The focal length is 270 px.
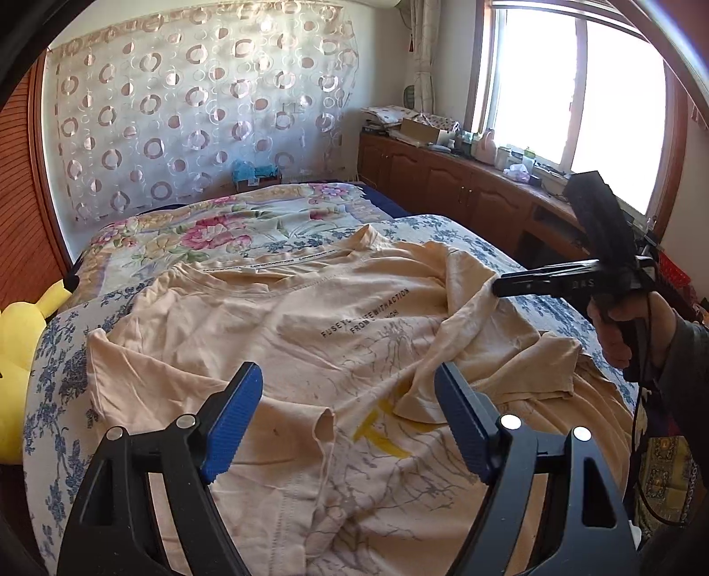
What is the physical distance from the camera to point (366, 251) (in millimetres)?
337

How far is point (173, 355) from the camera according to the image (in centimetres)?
19.2

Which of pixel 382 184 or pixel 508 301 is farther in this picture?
pixel 382 184

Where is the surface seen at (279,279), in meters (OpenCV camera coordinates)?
(-0.073, -0.019, 0.284)

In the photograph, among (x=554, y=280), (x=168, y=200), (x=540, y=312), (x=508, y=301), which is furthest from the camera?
(x=168, y=200)

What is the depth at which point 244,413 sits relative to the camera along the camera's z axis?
0.09 meters

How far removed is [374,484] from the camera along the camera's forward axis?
0.441 ft

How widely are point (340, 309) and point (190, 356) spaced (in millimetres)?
142

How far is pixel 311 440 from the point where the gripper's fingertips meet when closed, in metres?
0.06

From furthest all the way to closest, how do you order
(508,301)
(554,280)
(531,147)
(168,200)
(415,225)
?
(168,200) > (531,147) > (415,225) > (508,301) > (554,280)

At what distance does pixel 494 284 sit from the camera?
0.729ft

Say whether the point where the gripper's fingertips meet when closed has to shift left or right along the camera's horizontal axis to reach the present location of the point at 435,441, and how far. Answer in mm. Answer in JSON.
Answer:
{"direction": "right", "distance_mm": 61}

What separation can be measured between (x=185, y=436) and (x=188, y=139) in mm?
1965

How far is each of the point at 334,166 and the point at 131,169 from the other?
154.8cm

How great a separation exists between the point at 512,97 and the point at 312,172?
5.297 ft

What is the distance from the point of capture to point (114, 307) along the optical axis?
0.23 m

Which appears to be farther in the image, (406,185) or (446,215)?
(406,185)

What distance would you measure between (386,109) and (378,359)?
2185 mm

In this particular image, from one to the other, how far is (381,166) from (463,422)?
82.18 inches

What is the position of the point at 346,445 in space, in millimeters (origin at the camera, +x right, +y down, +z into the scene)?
(-1, 95, 159)

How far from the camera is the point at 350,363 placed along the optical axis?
8.24 inches

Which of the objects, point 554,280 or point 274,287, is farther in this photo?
point 274,287

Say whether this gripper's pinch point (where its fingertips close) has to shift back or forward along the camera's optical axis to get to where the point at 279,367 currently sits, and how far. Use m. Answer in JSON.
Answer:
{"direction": "forward", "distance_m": 0.072}

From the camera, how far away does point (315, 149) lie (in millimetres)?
1837

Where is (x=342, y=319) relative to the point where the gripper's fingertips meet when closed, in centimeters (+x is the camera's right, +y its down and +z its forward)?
(-0.4, -1.5, 11.3)

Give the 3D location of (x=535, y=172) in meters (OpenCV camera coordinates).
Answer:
(1.103, -0.740, 1.202)

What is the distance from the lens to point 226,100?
4.348 ft
